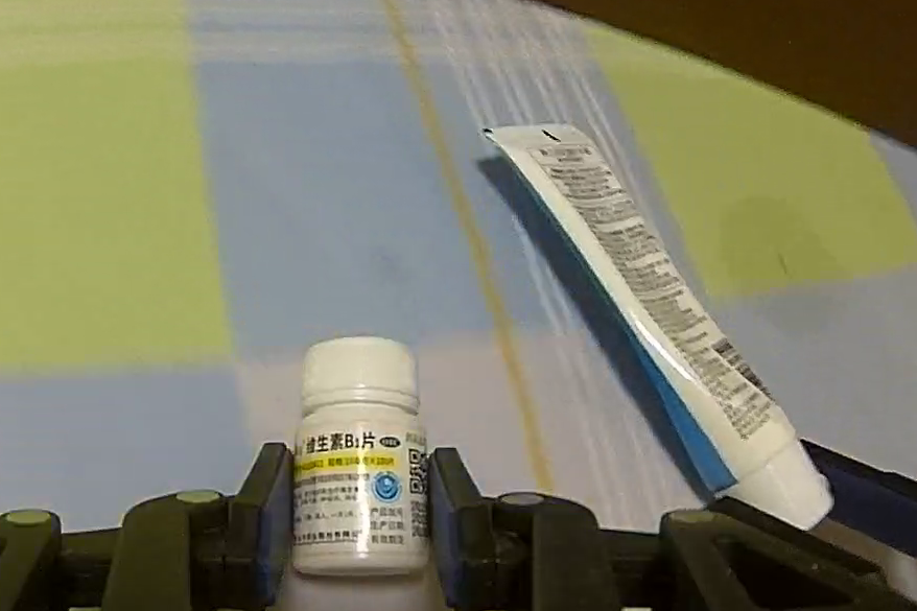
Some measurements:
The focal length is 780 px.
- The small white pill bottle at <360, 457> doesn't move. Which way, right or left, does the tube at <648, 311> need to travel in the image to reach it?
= left
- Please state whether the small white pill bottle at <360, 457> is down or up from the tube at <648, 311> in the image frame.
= down
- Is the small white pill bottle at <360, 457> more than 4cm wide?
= No.
